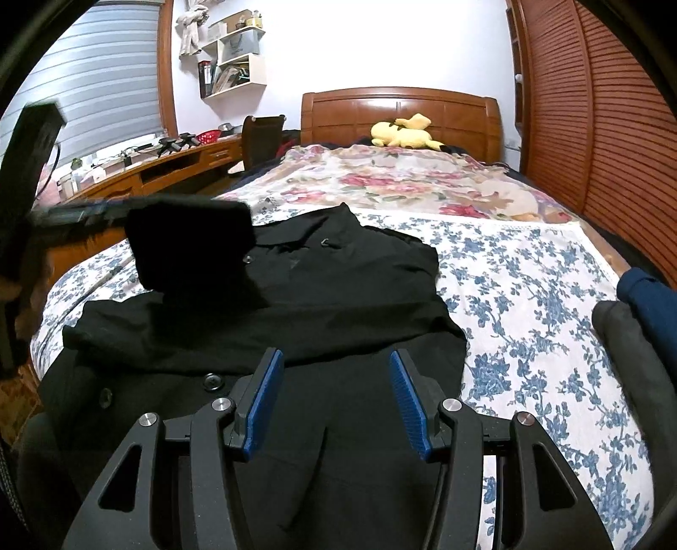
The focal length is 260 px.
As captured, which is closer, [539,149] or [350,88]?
[539,149]

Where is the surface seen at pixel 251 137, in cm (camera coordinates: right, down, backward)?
(-43.3, -76.6, -119.3)

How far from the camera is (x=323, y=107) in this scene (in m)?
1.574

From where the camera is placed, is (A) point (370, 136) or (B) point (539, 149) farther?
(A) point (370, 136)

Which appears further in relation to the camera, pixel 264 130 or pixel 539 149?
pixel 264 130

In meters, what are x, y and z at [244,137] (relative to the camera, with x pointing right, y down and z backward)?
(-0.467, -0.761, -1.176)

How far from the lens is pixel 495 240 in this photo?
478mm

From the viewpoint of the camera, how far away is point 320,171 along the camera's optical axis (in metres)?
1.173

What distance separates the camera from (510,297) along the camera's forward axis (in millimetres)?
325

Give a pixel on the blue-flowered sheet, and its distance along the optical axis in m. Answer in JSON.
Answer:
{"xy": [529, 305], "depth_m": 0.306}

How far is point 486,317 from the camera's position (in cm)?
29.8

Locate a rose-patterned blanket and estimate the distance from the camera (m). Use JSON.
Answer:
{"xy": [402, 182], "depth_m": 0.971}

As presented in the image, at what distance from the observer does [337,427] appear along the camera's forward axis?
0.185 m

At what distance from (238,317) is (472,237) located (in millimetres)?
459

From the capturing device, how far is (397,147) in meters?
1.390

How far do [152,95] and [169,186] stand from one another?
839 mm

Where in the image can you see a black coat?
(322, 275)

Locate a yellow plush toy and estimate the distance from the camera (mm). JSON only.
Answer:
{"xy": [402, 131], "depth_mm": 1385}

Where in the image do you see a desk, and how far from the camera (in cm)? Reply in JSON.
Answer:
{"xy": [169, 169], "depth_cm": 121.8}

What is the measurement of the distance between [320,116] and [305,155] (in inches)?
17.11

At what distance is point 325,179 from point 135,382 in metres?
1.006

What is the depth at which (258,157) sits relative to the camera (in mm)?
1321
